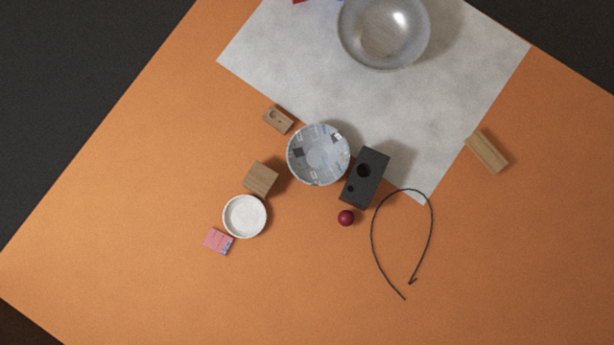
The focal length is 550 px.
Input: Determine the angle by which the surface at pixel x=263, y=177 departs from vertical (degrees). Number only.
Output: 90
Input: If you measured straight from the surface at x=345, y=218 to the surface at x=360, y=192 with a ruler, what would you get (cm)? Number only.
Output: 6.3
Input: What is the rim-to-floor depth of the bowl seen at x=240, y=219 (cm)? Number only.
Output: 1.8
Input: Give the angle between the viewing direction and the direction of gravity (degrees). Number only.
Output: 10
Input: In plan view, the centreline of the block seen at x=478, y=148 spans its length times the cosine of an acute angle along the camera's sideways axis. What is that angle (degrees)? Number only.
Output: 50
